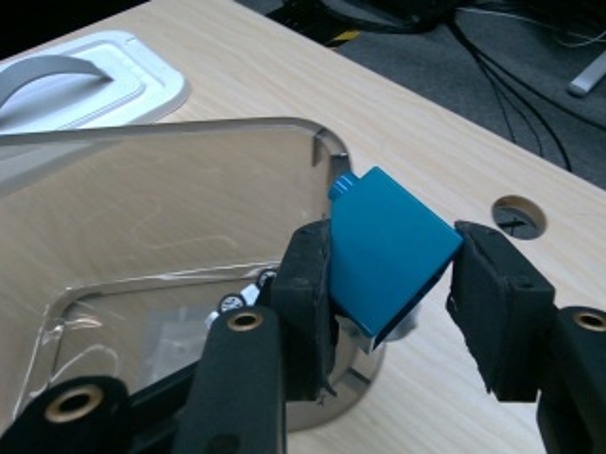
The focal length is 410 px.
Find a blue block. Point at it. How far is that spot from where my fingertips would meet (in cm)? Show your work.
Where the fingertips would meet: pixel (391, 250), depth: about 11.2 cm
Blue block: pixel (394, 244), depth: about 9.4 cm
Forward = object depth - fingertip depth = 9.4 - 11.2 = -1.8 cm
Right of the fingertips: about -0.1 cm
Down from the fingertips: about -0.2 cm
Distance = sqrt(forward^2 + right^2 + down^2) = sqrt((-1.8)^2 + (-0.1)^2 + (-0.2)^2) = 1.8 cm
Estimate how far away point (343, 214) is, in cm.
9.7
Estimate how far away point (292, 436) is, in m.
0.26
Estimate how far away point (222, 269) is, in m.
0.32
